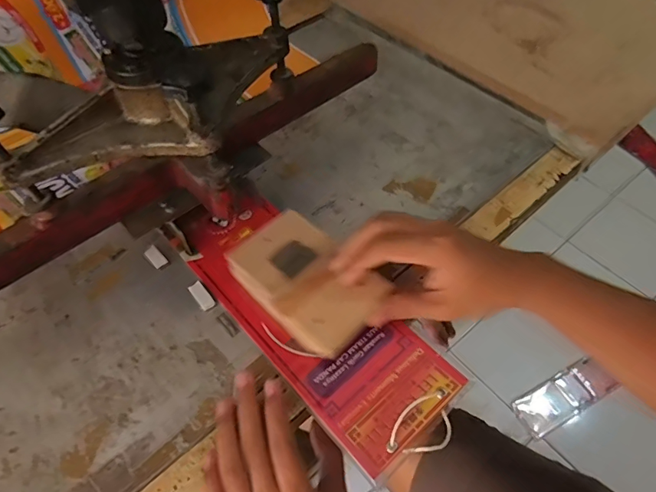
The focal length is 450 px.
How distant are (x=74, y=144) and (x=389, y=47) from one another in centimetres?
46.7

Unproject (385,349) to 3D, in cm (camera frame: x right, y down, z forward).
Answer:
(4.7, 8.5, 37.4)

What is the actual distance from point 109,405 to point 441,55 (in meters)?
0.579

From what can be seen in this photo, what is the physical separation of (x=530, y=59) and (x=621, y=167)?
1.422 meters

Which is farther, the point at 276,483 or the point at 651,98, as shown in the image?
the point at 651,98

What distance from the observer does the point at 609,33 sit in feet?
2.123

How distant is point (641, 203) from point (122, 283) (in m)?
1.827

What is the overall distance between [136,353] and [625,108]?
62.7 centimetres

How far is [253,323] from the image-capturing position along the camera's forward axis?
39.8 cm

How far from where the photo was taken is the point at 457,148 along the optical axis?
52.4 centimetres

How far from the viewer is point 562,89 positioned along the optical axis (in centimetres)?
57.5

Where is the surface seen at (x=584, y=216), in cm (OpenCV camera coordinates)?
(92.9, -10.7, 162.9)

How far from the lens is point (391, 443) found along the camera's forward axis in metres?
0.331

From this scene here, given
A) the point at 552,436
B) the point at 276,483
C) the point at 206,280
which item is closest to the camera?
the point at 276,483

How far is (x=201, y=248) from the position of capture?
0.448 m

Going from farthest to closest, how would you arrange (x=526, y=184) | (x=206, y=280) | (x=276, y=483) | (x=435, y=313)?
(x=526, y=184)
(x=206, y=280)
(x=435, y=313)
(x=276, y=483)

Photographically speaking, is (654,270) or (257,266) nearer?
(257,266)

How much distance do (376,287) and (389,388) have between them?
0.080 m

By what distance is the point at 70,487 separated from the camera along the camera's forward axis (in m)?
0.328

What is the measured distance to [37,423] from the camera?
0.356 m

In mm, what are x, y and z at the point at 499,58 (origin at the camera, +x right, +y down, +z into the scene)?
(235, -257, 617)

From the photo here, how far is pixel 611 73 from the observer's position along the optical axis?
600mm

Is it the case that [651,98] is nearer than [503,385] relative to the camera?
Yes
